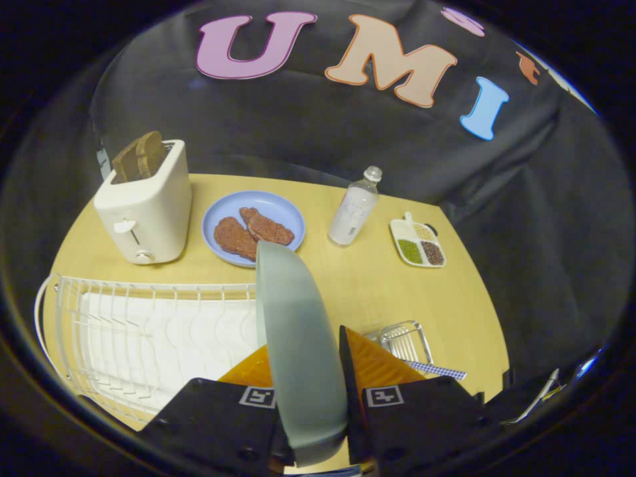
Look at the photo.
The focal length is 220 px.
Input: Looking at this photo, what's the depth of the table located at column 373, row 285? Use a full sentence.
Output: In camera coordinates, the table located at column 373, row 285 has a depth of 0.417 m.
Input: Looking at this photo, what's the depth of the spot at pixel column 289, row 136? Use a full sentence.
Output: In camera coordinates, the spot at pixel column 289, row 136 has a depth of 0.564 m.
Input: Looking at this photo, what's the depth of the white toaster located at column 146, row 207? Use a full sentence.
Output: In camera coordinates, the white toaster located at column 146, row 207 has a depth of 0.232 m.
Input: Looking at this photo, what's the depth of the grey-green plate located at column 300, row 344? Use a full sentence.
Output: In camera coordinates, the grey-green plate located at column 300, row 344 has a depth of 0.075 m.
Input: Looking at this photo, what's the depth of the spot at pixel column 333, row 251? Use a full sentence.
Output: In camera coordinates, the spot at pixel column 333, row 251 has a depth of 0.450 m.
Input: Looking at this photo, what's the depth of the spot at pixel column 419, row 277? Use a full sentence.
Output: In camera coordinates, the spot at pixel column 419, row 277 has a depth of 0.467 m.
